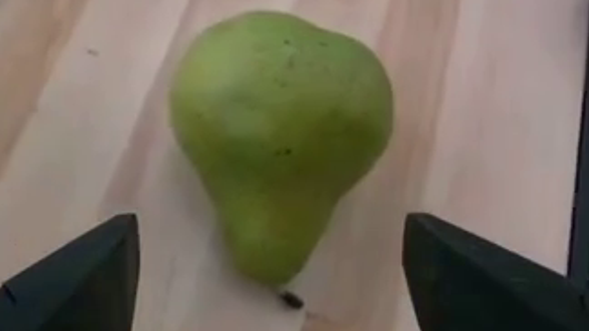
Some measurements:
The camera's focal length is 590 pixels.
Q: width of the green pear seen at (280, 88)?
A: I'd estimate 7.1cm.
